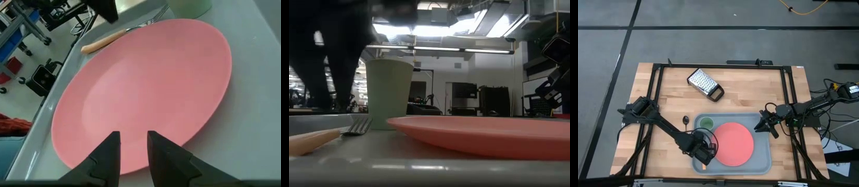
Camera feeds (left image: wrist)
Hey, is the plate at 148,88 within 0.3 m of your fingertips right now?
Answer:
yes
